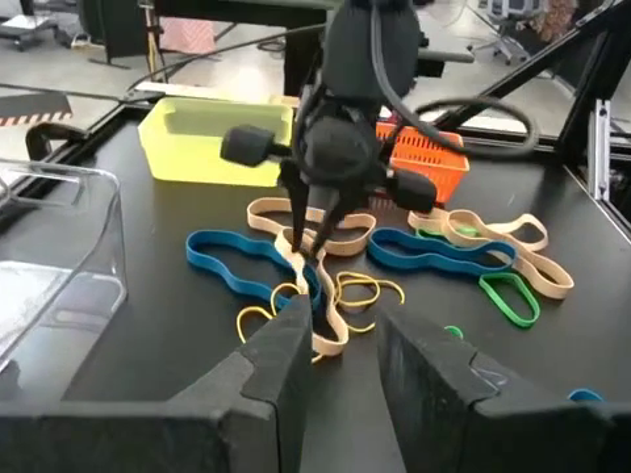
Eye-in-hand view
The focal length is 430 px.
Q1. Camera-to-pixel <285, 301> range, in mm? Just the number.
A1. 374

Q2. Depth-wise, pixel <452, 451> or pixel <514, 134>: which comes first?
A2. pixel <452, 451>

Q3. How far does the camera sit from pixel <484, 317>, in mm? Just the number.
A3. 397

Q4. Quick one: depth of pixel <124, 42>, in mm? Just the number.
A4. 3516

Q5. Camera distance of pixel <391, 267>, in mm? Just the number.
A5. 444

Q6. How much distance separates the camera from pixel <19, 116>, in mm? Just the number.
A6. 2748

